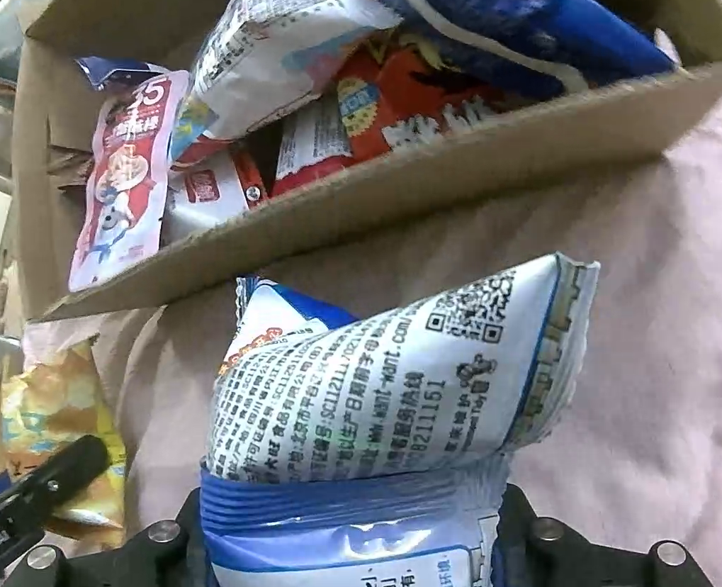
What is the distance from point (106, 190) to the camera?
185 millimetres

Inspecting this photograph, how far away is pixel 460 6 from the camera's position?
0.374 feet

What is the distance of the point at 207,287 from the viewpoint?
0.719 ft

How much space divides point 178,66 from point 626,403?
318 millimetres

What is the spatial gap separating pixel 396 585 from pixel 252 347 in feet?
0.177

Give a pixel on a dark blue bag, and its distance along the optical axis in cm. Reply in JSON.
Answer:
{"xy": [487, 0], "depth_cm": 10.6}

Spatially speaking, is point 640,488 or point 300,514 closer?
point 300,514

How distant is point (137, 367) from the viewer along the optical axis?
9.04 inches

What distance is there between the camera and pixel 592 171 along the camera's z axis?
0.499ft

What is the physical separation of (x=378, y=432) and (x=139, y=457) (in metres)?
0.201

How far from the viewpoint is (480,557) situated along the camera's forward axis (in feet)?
0.224

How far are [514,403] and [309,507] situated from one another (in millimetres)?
40

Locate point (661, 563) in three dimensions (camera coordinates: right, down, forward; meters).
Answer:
(0.059, 0.050, 0.057)

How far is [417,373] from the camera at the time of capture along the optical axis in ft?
0.217

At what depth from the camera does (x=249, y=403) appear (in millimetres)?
74

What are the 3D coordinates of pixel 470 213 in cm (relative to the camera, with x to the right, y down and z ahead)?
(4.4, -3.3, 17.2)

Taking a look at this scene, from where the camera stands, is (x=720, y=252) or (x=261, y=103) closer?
(x=720, y=252)

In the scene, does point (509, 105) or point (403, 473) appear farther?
point (509, 105)
